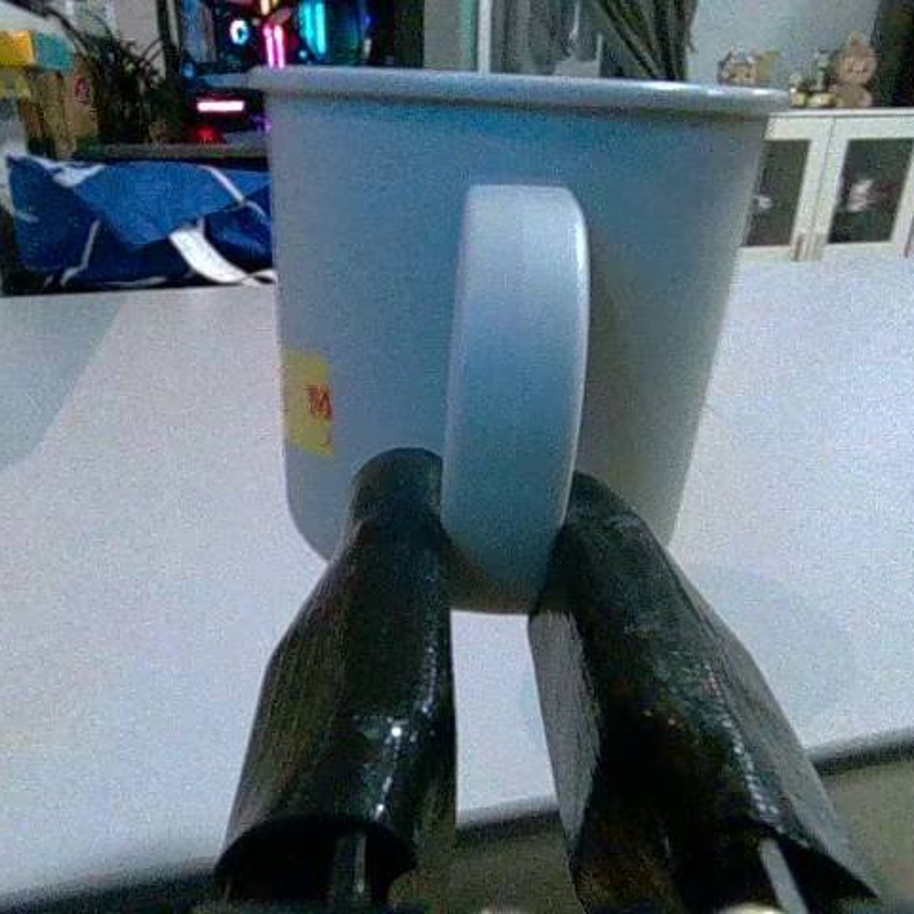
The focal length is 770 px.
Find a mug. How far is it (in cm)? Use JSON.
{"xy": [503, 288], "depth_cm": 8.1}
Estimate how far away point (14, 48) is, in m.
0.793
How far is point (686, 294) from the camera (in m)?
0.113
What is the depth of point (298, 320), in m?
0.129
